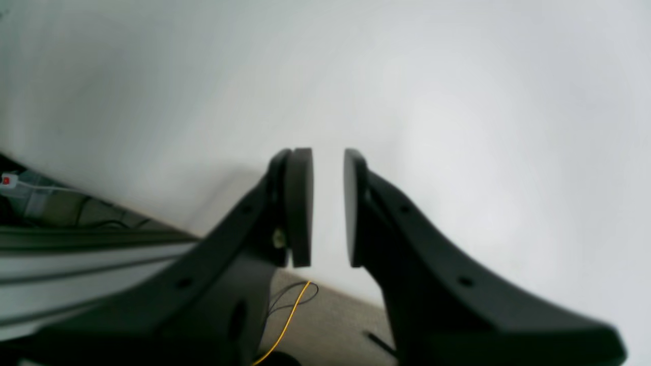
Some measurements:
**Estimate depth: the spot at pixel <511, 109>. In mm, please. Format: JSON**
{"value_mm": 197}

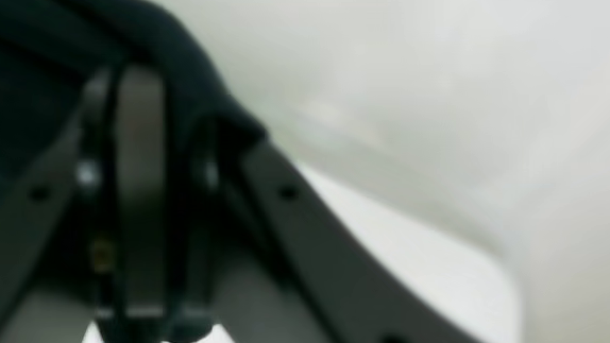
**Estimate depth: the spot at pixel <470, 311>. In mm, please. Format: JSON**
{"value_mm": 652}

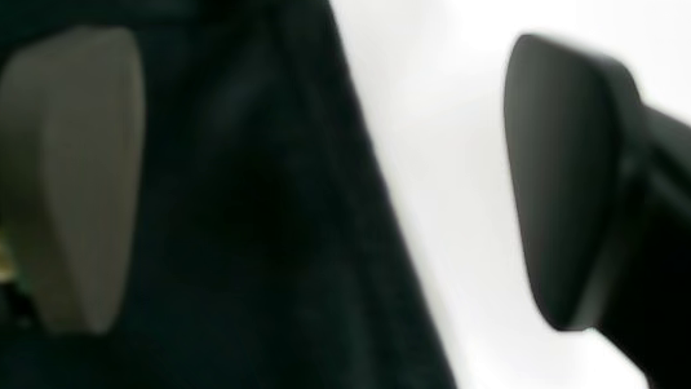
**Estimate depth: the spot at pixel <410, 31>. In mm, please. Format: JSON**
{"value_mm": 163}

